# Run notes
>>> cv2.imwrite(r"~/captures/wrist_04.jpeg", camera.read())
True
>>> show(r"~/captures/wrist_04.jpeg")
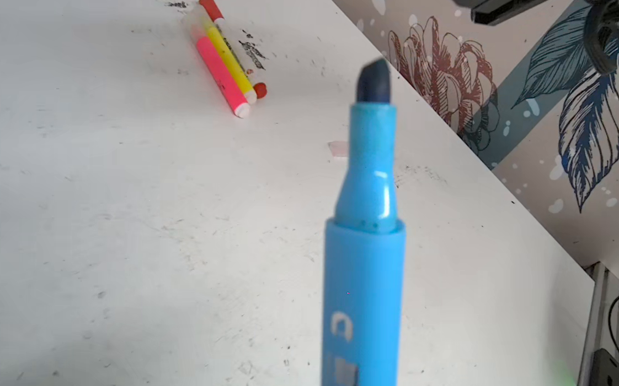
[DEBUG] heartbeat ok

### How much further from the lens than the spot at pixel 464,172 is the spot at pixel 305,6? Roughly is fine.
9 cm

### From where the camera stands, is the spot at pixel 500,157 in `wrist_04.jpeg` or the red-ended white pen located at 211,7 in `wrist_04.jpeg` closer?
the red-ended white pen located at 211,7 in `wrist_04.jpeg`

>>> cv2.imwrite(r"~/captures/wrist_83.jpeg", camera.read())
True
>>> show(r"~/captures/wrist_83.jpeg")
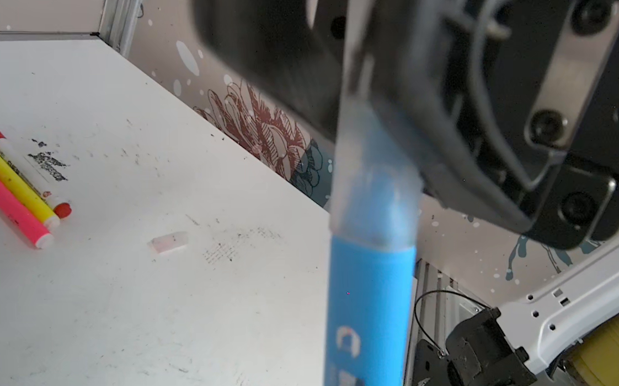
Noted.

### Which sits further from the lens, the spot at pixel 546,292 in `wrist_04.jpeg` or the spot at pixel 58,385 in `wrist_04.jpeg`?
the spot at pixel 546,292 in `wrist_04.jpeg`

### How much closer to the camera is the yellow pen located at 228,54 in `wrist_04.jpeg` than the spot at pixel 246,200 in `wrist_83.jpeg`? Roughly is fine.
19 cm

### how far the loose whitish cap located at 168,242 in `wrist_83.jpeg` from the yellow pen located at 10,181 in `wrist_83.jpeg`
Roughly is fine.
15 cm

